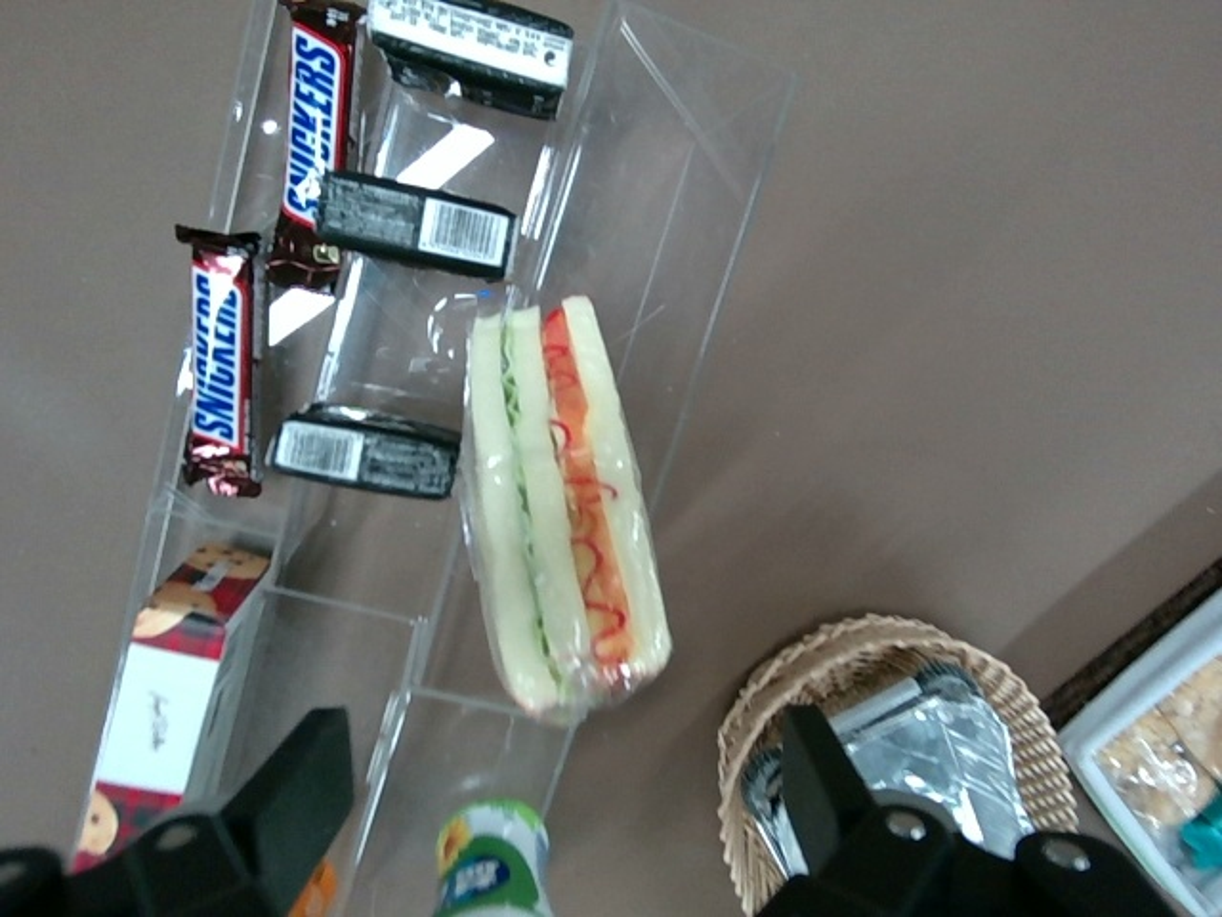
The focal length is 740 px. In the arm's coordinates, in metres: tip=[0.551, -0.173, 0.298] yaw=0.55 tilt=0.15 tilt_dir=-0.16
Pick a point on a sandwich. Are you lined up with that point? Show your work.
Sandwich: pixel (564, 507)
Spot straight below the gripper: (562, 587)
Offset right in the image ≈ 0.002 m
Offset up in the image ≈ 0.019 m
Image right, in the arm's axes = (cos(yaw), sin(yaw)) = (cos(0.55), sin(0.55)) = (0.853, 0.523)
Image up, in the arm's axes = (-sin(yaw), cos(yaw)) = (-0.523, 0.853)
Move = offset right · image right + offset up · image up = 0.002 · (0.853, 0.523) + 0.019 · (-0.523, 0.853) = (-0.008, 0.017) m
Goal = tip + move = (0.551, -0.173) + (-0.008, 0.017) = (0.543, -0.156) m
Length of the move = √((-0.008)² + 0.017²) = 0.019 m
Lined up (within 0.02 m)? 0.019 < 0.02, so yes
